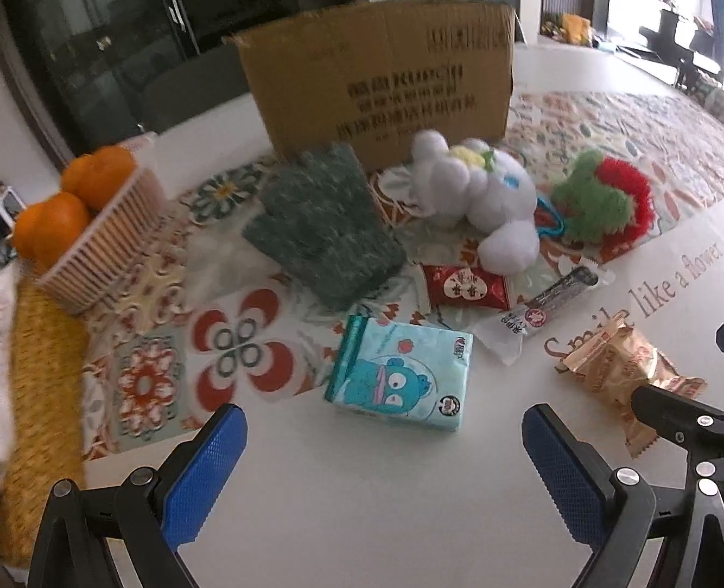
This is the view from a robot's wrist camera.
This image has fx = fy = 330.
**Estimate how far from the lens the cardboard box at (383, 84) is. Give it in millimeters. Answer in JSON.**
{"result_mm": 226}

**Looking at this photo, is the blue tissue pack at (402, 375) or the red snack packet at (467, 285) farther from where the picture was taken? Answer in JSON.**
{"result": "red snack packet"}

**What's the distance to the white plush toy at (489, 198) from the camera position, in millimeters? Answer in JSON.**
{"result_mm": 198}

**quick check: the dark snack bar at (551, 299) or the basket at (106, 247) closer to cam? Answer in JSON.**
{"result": "dark snack bar"}

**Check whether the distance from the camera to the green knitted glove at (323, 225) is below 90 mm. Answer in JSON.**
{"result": false}

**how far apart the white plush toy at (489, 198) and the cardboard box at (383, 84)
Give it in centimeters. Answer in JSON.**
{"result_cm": 12.6}

